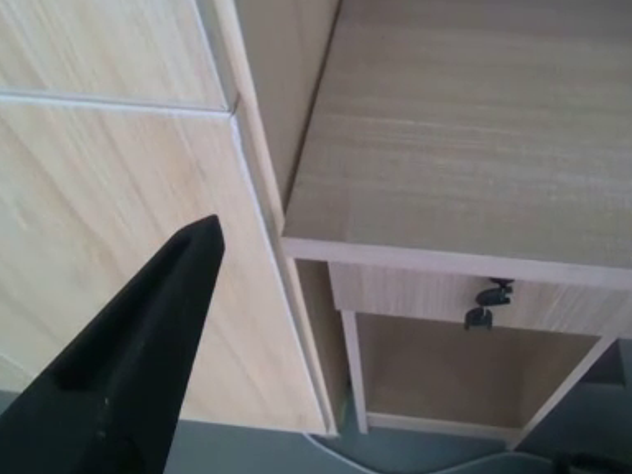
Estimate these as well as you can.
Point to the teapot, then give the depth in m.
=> Teapot not visible.
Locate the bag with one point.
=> Bag not found.
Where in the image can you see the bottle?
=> No bottle in view.
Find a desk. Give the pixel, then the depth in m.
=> (512, 129), 0.45 m
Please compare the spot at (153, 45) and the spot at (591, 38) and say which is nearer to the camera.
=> spot at (153, 45)
